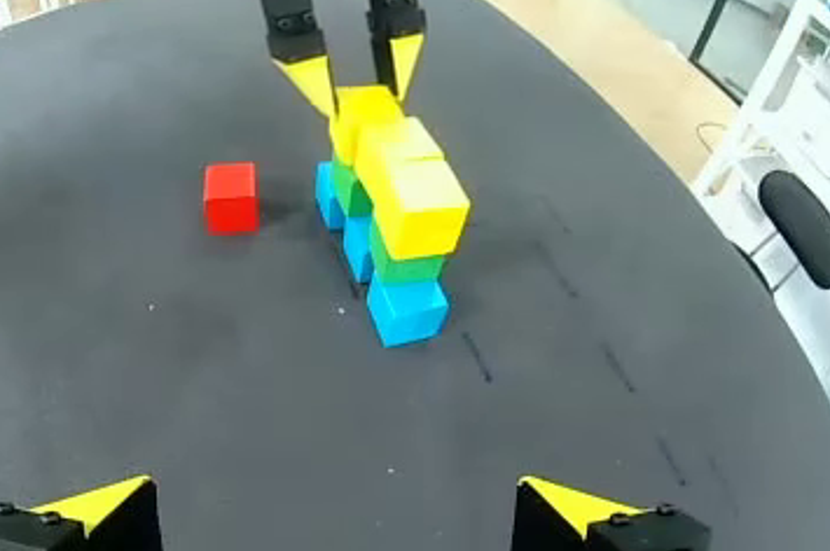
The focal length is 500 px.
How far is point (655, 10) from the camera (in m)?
2.415
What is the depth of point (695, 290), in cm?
30.5
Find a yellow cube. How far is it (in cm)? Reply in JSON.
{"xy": [424, 201], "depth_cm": 19.3}
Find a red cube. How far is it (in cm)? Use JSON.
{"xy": [232, 206], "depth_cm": 27.4}
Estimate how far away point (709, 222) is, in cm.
35.3
